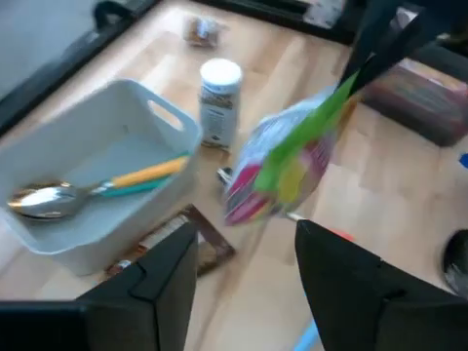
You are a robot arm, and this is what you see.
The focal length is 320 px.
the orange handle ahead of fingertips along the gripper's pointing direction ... 246 millimeters
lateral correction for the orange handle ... left
